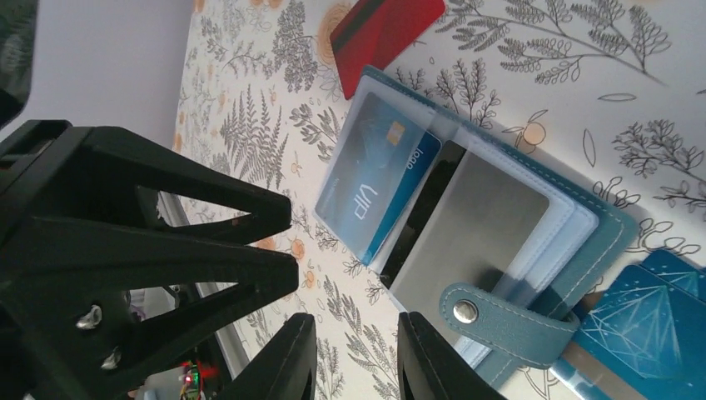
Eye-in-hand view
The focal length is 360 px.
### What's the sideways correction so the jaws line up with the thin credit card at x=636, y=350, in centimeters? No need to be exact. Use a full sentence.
The off-center distance of the thin credit card at x=636, y=350 from the gripper centerline is 9 centimeters to the right.

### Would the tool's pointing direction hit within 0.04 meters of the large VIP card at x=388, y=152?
Yep.

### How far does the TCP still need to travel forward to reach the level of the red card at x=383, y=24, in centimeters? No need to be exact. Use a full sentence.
In the gripper's forward direction, the gap from the tips to the red card at x=383, y=24 measures 16 centimeters.

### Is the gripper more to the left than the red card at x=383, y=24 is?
Yep.

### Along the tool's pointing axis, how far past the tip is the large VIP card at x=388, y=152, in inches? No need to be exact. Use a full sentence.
The gripper's remaining advance to be level with the large VIP card at x=388, y=152 is 4 inches.

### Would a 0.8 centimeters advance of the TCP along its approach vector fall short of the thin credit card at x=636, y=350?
Yep.

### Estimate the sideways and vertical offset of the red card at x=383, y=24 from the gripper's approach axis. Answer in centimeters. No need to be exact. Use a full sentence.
The alignment correction needed for the red card at x=383, y=24 in the gripper's frame is 1 centimeter to the right and 8 centimeters up.

